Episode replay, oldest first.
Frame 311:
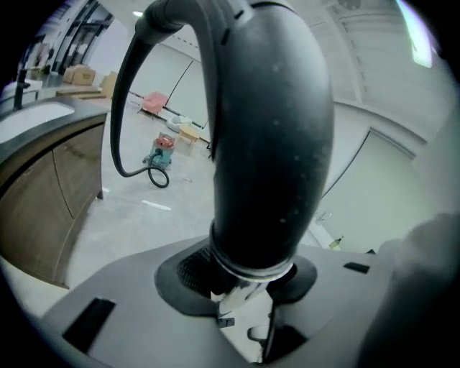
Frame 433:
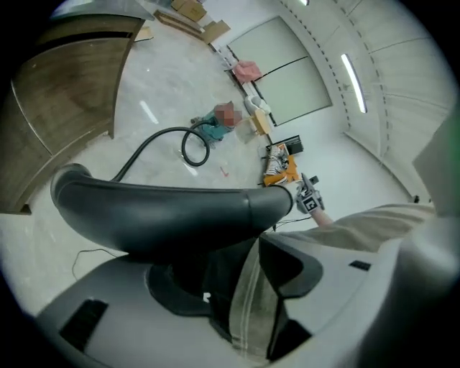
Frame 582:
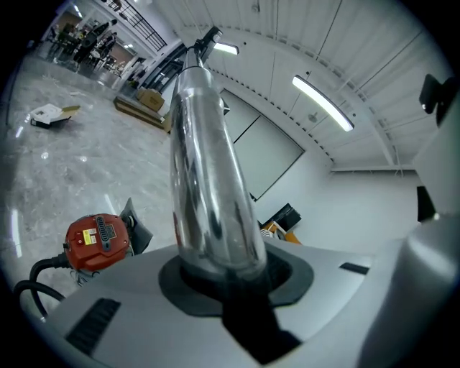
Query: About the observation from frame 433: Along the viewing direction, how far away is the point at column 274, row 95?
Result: 286 centimeters
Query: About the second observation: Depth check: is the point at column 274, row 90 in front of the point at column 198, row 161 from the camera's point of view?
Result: no
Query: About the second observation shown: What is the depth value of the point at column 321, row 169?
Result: 220 centimeters
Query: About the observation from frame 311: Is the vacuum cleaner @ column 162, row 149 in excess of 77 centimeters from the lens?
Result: yes
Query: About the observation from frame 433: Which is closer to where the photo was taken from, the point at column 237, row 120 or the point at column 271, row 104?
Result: the point at column 237, row 120
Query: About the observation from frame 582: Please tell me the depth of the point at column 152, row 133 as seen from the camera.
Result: 234 centimeters
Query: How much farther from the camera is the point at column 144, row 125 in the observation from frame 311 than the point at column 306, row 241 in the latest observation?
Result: 41 centimeters
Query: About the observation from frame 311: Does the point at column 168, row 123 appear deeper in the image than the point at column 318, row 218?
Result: yes
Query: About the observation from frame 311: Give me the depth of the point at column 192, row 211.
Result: 123 centimeters
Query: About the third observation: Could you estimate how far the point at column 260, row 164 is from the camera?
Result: 312 centimeters
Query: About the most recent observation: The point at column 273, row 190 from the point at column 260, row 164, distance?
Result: 84 centimeters
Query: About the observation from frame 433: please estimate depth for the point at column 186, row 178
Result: 93 centimeters
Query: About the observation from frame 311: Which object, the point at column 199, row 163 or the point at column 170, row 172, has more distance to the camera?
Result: the point at column 199, row 163
